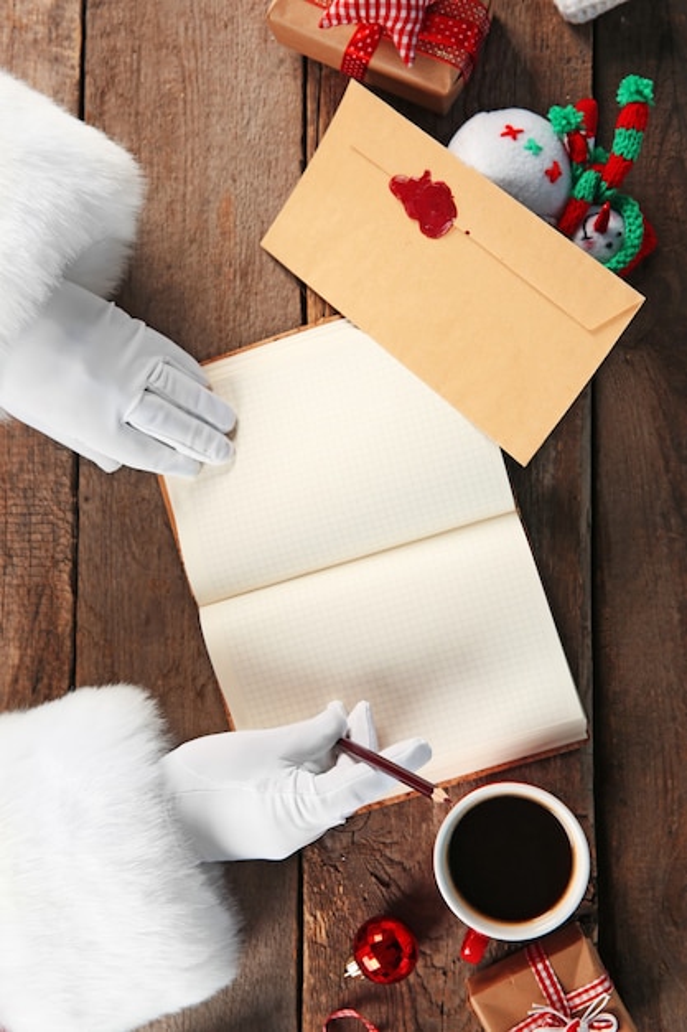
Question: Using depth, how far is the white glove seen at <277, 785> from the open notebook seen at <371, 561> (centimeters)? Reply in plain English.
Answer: The estimated distance from the open notebook seen at <371, 561> to the white glove seen at <277, 785> is 14.9 cm.

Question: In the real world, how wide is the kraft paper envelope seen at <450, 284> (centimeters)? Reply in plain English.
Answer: A gripper closing on the kraft paper envelope seen at <450, 284> needs an opening of about 11.7 cm.

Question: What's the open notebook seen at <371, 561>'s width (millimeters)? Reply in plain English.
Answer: The open notebook seen at <371, 561> has a width of 213 mm.

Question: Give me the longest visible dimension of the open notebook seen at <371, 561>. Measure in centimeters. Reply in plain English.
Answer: The overall length of the open notebook seen at <371, 561> works out to 30.1 cm.

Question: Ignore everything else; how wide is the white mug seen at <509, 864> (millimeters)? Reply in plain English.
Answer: To fit around the white mug seen at <509, 864>, the fingers should spread 90 mm.

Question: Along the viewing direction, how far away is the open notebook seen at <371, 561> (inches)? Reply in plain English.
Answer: Looking through the camera, the open notebook seen at <371, 561> is about 34.7 in away.

